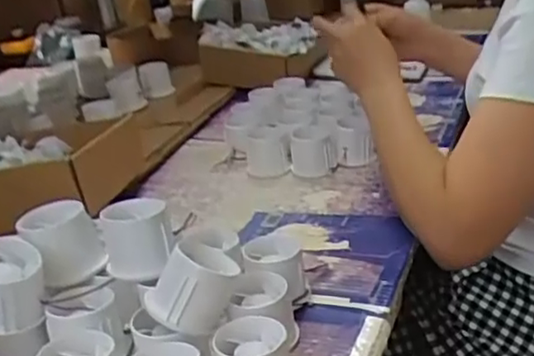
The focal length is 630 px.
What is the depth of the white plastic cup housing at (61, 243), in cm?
51.2
